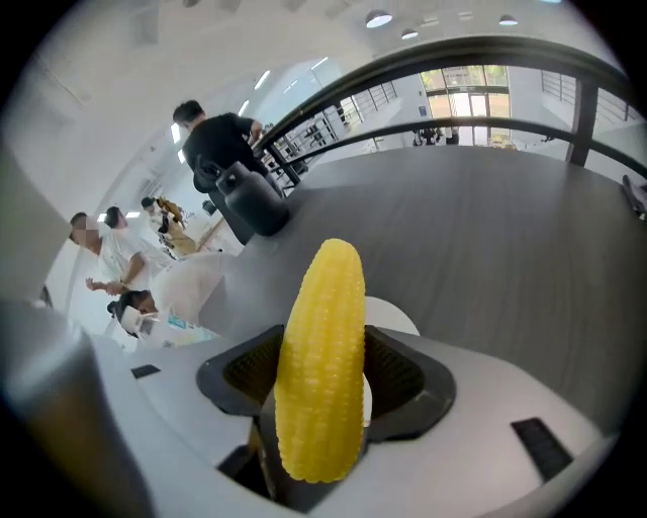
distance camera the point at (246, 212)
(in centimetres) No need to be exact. 40
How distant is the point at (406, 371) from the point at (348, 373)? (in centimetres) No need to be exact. 4
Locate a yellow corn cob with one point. (321, 363)
